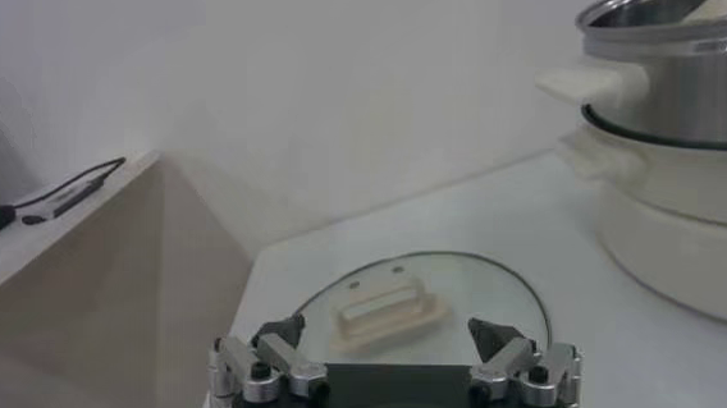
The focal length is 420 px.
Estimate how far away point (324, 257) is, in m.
0.592
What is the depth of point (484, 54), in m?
0.573
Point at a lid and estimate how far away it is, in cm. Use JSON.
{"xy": [388, 317], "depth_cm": 38.9}
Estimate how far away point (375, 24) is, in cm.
55.5
